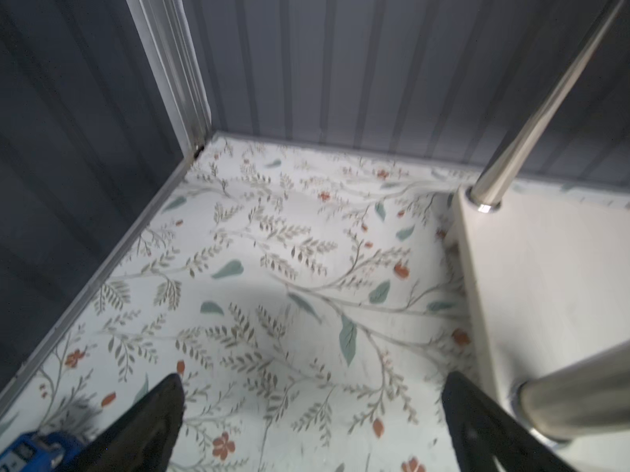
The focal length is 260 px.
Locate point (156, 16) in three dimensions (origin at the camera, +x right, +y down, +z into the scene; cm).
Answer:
(-19.4, -25.3, 32.4)

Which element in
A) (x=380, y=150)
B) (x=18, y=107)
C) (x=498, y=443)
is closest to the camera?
(x=498, y=443)

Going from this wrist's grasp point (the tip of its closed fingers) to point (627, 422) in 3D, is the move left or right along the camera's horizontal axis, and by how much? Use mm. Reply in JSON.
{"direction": "right", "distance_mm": 121}

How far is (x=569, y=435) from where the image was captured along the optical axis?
126 millimetres

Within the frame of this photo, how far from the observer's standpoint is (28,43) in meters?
0.217

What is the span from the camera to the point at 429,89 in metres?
0.356

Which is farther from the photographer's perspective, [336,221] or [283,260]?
[336,221]

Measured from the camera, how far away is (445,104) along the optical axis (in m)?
0.366

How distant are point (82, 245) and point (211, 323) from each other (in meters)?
0.178

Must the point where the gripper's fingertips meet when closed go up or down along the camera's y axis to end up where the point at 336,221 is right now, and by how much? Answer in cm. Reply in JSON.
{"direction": "up", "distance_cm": 6.7}

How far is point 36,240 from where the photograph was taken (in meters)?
0.240

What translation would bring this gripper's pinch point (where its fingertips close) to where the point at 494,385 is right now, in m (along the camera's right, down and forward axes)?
(0.103, 0.029, 0.057)

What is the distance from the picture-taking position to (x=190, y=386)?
7.91 inches

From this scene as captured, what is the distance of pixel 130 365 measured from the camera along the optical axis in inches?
8.22

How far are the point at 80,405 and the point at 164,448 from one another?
0.571 feet

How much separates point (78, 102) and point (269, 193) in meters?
0.206

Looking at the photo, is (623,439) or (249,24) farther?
(249,24)

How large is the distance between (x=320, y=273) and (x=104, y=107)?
0.291m

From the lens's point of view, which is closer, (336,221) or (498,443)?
(498,443)

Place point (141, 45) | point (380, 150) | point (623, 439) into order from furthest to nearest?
point (380, 150), point (141, 45), point (623, 439)

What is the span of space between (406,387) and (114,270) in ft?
0.936

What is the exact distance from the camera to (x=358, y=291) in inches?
10.02

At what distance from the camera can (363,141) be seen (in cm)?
42.4

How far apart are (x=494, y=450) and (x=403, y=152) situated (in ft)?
1.336

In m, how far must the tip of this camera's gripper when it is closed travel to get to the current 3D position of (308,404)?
0.122

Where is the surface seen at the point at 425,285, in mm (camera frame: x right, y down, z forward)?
(108, 45, 261)

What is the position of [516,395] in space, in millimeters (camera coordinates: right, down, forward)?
(109, 81, 144)
